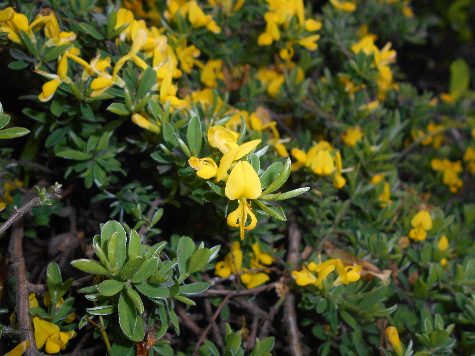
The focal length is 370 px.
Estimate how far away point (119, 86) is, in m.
0.122
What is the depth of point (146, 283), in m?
0.103
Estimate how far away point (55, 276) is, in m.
0.115
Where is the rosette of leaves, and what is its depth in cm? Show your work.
Location: (139, 280)
Edge pixels: (79, 291), (214, 256)
Apparent size = √((214 − 79)² + (291 − 256)²) = 139 px
Physical size ≈ 3.8 cm
Distance = focal length × physical size ÷ apparent size = 370 × 3.8 ÷ 139 = 10.1 cm
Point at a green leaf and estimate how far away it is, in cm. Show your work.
Location: (120, 242)
Edge pixels: (109, 220), (121, 267)
Apparent size = √((121 − 109)² + (267 − 220)²) = 49 px
Physical size ≈ 1.3 cm
Distance = focal length × physical size ÷ apparent size = 370 × 1.3 ÷ 49 = 9.8 cm
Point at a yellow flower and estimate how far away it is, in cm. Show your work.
Location: (242, 192)
Edge pixels: (241, 239), (244, 161)
Apparent size = √((244 − 241)² + (239 − 161)²) = 78 px
Physical size ≈ 2.0 cm
Distance = focal length × physical size ÷ apparent size = 370 × 2.0 ÷ 78 = 9.5 cm
